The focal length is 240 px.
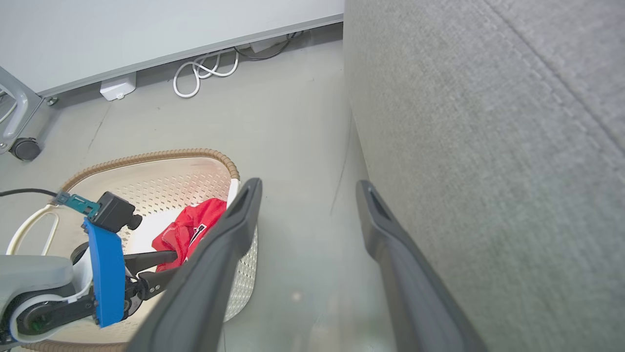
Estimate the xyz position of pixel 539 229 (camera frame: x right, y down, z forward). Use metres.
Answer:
(0.083, 0.020, 0.082)

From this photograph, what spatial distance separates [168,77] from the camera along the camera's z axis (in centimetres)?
71.0

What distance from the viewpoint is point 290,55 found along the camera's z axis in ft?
2.23

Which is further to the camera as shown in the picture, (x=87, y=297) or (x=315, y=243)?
(x=315, y=243)

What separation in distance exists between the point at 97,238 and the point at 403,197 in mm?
273

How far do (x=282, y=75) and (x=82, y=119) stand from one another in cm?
61.1

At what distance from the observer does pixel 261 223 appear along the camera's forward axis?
1.425 feet

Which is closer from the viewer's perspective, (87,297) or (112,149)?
(87,297)

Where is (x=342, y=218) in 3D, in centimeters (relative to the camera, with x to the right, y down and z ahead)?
(5.6, 7.8, 41.8)

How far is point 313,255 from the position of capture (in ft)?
1.29

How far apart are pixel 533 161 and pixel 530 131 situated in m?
0.01

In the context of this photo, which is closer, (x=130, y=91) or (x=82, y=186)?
(x=82, y=186)

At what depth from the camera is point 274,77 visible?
0.64 metres

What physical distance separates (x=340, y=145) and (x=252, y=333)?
1.187 feet

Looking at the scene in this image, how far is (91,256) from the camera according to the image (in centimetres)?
20.8

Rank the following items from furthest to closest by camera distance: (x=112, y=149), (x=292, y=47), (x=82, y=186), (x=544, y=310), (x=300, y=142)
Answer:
(x=292, y=47) > (x=112, y=149) > (x=300, y=142) > (x=82, y=186) > (x=544, y=310)

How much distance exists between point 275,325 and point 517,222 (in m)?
0.36

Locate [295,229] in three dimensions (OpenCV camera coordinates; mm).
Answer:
(-26, 97, 420)

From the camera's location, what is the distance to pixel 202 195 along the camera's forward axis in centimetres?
41.3

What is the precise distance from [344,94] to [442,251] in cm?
49.5

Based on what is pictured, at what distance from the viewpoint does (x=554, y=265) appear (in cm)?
7.7

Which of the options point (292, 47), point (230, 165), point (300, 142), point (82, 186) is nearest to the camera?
point (230, 165)

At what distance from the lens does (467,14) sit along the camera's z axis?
0.389 ft
